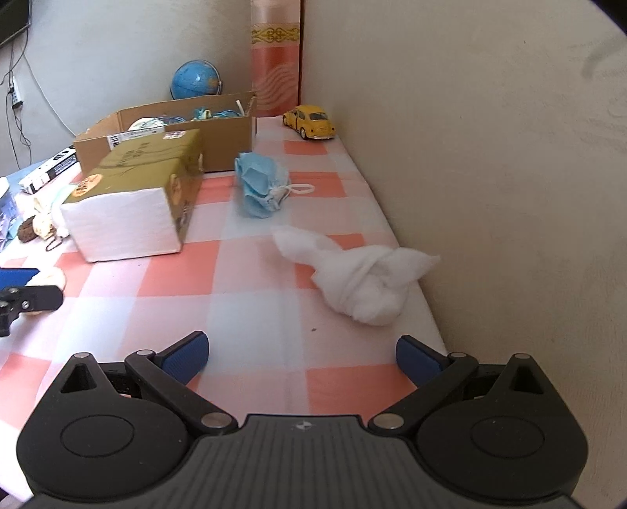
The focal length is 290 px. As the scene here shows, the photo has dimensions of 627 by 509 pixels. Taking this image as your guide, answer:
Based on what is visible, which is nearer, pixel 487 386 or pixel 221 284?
pixel 487 386

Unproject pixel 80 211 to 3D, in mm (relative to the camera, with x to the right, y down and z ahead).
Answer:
(-163, -42, 165)

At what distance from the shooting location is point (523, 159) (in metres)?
0.097

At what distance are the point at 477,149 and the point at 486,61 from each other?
0.052 meters

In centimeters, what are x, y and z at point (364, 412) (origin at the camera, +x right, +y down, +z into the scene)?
(2.9, 6.9, 12.6)

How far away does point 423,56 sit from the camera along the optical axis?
158 mm

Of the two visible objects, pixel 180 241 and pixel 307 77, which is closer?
pixel 180 241

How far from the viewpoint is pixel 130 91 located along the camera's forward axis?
979 millimetres

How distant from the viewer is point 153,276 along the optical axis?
191mm

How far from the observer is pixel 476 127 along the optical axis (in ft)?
0.412

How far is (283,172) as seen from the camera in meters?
0.254

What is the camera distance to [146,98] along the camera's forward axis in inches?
40.31

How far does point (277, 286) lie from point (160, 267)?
0.090 m

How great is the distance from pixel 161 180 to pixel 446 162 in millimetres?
187

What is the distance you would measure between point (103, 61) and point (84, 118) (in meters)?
0.307

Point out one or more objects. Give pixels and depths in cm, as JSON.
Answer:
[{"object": "globe", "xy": [195, 80], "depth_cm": 87.3}, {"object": "bundled blue face mask", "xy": [260, 188], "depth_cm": 22.9}, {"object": "knotted white cloth", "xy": [360, 274], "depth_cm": 15.2}, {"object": "yellow toy car", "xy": [309, 121], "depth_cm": 37.8}]

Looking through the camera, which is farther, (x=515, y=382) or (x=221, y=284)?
(x=221, y=284)

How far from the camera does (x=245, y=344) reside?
0.154 meters
